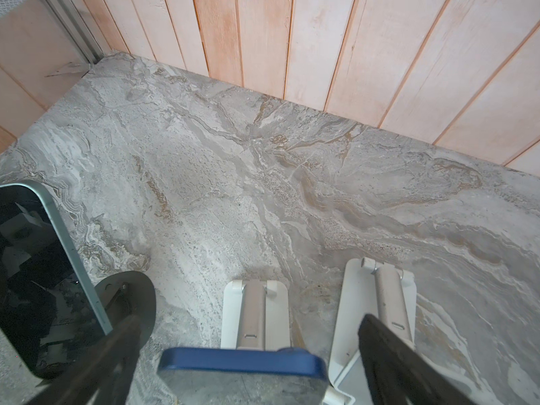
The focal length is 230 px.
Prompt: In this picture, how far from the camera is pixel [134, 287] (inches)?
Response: 9.4

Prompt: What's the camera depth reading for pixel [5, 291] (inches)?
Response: 5.3

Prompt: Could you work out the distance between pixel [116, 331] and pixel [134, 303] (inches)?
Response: 7.5

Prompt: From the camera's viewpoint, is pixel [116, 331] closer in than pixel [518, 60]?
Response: Yes

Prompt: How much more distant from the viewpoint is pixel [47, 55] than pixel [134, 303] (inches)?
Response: 5.9

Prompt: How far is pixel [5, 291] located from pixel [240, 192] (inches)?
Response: 8.5

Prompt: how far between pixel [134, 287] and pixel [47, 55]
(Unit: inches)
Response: 18.3

